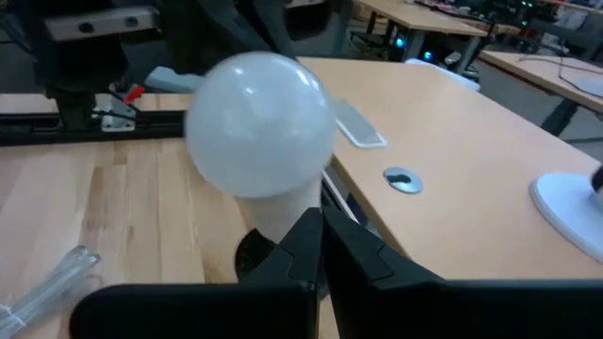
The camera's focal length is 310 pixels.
How far from the camera would you say the surface at 505,253 is?
[a] 100 centimetres
[b] 47 centimetres
[c] 68 centimetres
[d] 146 centimetres
[b]
How far is the surface at 460,52 from me, looking through this camera?
[a] 818 centimetres
[b] 481 centimetres
[c] 283 centimetres
[c]
Tell me how far into the scene the surface at 405,76 sits, measured from the camera.
[a] 167 centimetres
[b] 108 centimetres
[b]
